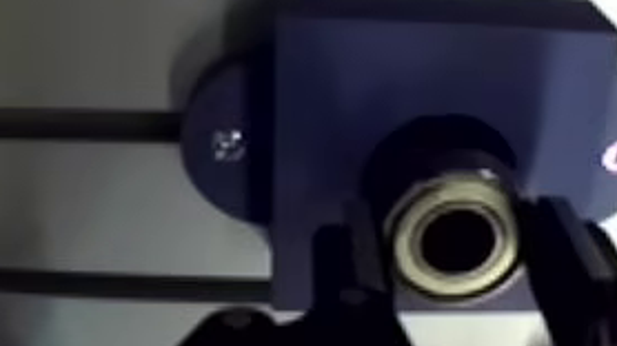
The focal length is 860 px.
camera depth of the blue housing at 438,78 = 0.176m
point 43,34 depth from viewpoint = 0.196m
point 87,167 observed depth = 0.215m
range to point 16,143 = 0.211m
d(point 43,34, point 87,167) = 0.037m
straight-line distance the blue housing at 438,78 to point 67,211 = 0.106m
point 67,211-point 347,38 closer to camera = Point 347,38
